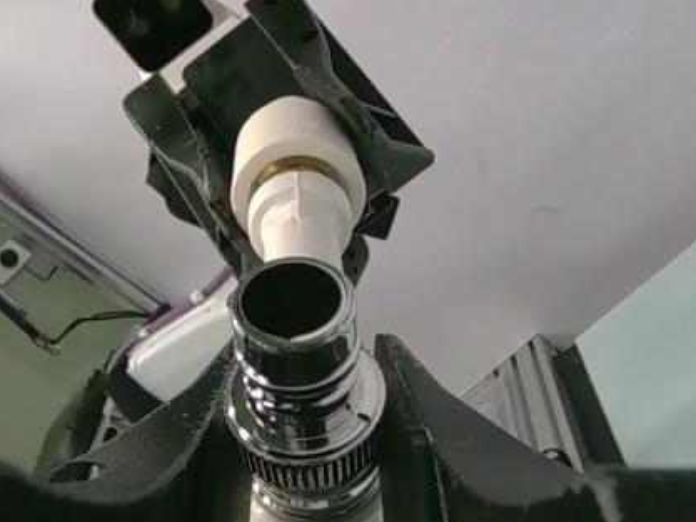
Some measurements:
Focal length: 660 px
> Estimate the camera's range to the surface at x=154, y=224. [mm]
About 764 millimeters.
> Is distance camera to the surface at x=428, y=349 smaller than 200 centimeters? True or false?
true
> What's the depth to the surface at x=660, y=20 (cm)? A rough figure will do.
It's 65 centimeters away.
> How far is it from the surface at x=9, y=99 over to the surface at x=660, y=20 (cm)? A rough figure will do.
Somewhere around 69 centimeters.
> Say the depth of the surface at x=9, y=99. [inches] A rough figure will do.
Somewhere near 28 inches.
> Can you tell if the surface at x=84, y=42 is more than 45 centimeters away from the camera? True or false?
true
